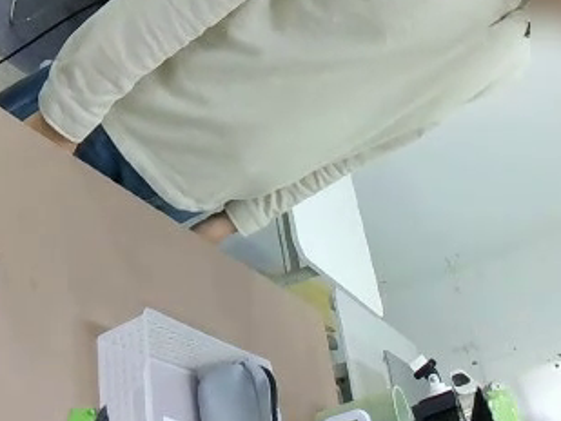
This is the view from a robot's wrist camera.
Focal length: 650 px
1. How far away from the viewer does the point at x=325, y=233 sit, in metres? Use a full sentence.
The distance from the camera to the point at x=325, y=233 is 1.61 m.
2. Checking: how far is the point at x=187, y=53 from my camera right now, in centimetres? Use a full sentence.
The distance between the lens and the point at x=187, y=53 is 78 cm.
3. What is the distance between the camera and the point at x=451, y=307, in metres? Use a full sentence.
From where the picture was taken, the point at x=451, y=307 is about 3.88 m away.
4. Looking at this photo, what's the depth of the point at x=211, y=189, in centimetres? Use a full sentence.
From where the picture was taken, the point at x=211, y=189 is about 93 cm away.
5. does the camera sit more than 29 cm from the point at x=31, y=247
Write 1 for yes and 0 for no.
1
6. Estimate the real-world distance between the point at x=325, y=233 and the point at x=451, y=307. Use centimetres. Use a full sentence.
The distance from the point at x=325, y=233 to the point at x=451, y=307 is 251 cm.
